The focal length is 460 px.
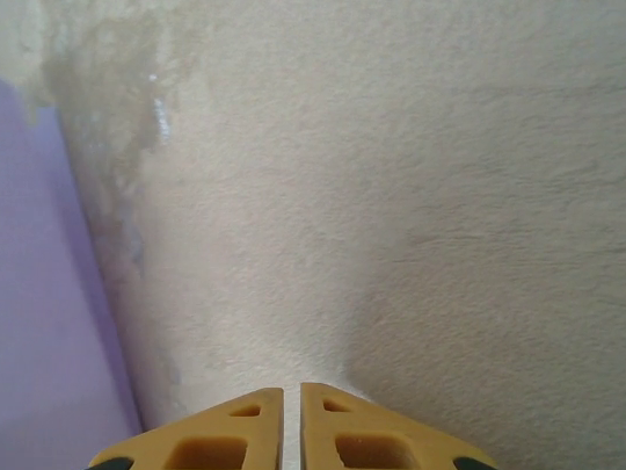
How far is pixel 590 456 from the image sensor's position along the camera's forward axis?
0.234 ft

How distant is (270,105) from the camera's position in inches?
3.89

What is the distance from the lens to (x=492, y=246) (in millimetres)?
75

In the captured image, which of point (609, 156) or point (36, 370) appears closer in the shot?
point (609, 156)

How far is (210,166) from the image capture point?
115 millimetres

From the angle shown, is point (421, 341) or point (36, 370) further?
point (36, 370)

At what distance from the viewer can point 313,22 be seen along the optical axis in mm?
88

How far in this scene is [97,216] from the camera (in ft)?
0.519

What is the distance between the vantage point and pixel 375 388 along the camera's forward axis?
0.312ft

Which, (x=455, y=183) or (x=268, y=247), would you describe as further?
(x=268, y=247)

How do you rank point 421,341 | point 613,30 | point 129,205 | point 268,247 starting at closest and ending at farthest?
1. point 613,30
2. point 421,341
3. point 268,247
4. point 129,205

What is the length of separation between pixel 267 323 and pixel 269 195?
3.2 centimetres

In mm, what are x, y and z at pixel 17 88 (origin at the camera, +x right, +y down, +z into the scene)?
(-123, -61, 183)

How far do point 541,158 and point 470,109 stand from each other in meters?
0.013

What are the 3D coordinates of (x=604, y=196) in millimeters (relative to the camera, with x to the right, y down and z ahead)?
(40, -5, 64)

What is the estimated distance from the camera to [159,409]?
6.10 inches

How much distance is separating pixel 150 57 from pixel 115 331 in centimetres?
9.9

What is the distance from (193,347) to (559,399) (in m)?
0.098

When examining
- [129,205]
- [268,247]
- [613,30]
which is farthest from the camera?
[129,205]

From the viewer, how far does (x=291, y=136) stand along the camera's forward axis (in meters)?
0.097

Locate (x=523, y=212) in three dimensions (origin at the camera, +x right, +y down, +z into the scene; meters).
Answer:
(0.032, -0.003, 0.071)

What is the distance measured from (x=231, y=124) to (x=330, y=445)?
0.241 ft

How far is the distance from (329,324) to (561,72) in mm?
63
